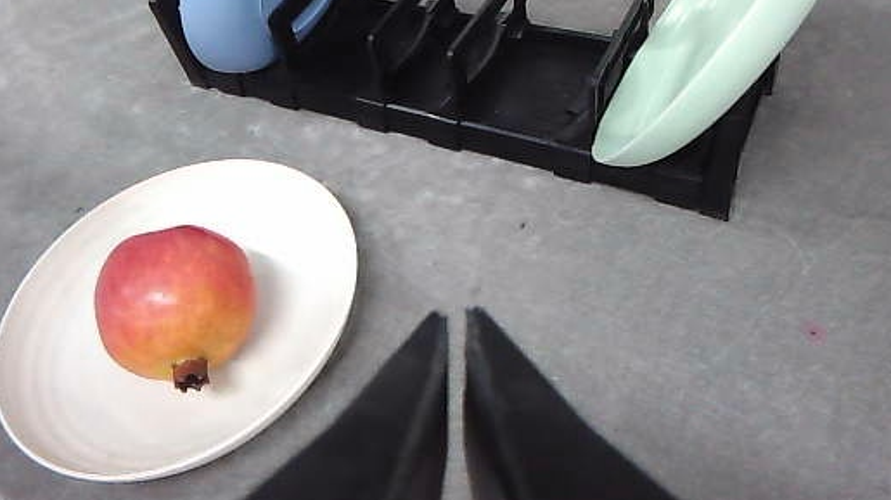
width of the red fruit: 7.7 centimetres
